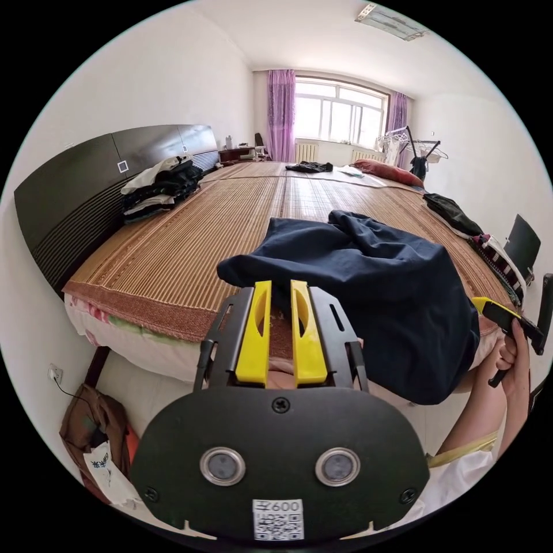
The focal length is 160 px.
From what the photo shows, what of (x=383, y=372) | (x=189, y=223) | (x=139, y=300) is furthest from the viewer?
(x=189, y=223)

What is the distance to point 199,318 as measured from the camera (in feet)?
0.96

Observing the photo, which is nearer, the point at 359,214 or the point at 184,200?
the point at 359,214

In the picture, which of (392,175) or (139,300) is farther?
(392,175)

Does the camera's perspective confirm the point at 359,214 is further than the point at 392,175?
No

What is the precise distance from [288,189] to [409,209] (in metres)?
0.75

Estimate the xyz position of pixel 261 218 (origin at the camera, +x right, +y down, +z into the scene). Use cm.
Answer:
(-6.5, -24.6, 60.2)

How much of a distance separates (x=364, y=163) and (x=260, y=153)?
1.90 metres

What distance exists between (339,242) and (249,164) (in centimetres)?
198.7

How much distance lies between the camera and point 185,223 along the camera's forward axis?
1.929ft

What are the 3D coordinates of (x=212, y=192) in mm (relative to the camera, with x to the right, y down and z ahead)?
(-399, -542, 864)

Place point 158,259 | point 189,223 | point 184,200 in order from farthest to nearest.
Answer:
point 184,200
point 189,223
point 158,259

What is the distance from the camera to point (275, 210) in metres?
0.65

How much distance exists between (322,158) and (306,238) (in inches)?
197.72

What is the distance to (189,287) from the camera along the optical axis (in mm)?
348

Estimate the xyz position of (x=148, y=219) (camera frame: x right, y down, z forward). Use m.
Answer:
(-0.719, -0.341, 0.692)

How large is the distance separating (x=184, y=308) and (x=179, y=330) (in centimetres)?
5.1

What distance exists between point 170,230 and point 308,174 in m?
1.17

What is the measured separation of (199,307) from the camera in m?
0.31

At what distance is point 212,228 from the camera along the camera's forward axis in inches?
21.49

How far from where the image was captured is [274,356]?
246 millimetres

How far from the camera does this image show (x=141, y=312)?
28.5cm

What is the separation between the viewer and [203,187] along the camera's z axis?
98.7 centimetres
